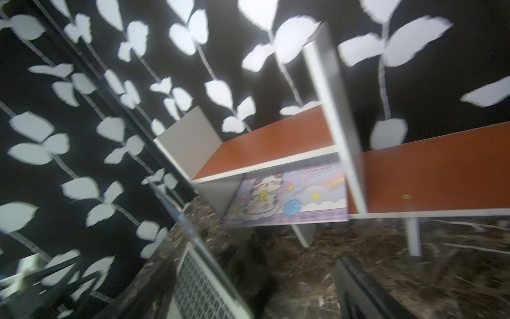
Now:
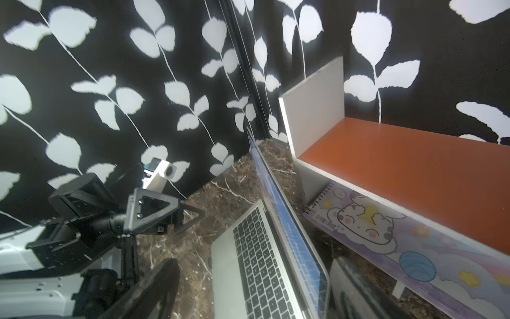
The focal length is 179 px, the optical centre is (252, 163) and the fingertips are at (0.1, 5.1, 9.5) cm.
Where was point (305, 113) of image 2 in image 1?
[185, 146]
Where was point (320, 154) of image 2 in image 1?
[209, 168]
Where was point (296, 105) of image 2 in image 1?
[173, 142]
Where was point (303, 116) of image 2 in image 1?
[184, 148]
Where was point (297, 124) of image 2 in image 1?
[181, 156]
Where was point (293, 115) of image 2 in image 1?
[175, 149]
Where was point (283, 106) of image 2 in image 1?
[161, 146]
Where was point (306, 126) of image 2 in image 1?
[191, 155]
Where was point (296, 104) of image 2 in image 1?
[172, 141]
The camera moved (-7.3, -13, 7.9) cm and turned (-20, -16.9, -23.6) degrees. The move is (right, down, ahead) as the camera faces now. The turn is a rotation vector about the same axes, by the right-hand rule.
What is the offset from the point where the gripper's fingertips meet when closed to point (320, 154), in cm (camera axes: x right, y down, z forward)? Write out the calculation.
Same point in image 1: (209, 168)
Lens distortion: small
Corrected for the turn = (209, 168) rotated by (20, 16.9, 23.6) degrees = (276, 98)
Disparity in y = 98 - 154 = -56 px
Pixels from centre = 98 - 163 = -65 px
Depth = (focal length * move down - pixels from centre * move ahead) / disparity = (179 * (-13) - (-65) * 7.9) / (-56) = (-2327 - (-513.5)) / (-56) = -1813.5 / (-56) = 32.4 cm
Right of the camera = (x - centre x) * depth / focal length = (320 - 252) * 32.4 / 179 = 12.3 cm
Down from the camera = (y - centre y) * depth / focal length = (154 - 163) * 32.4 / 179 = -1.6 cm
From the fingertips = (right, down, depth) - fingertips = (12.3, -1.6, 32.4) - (0.1, 5.1, 9.5) = (12.2, -6.7, 22.9) cm
Between the fingers? no
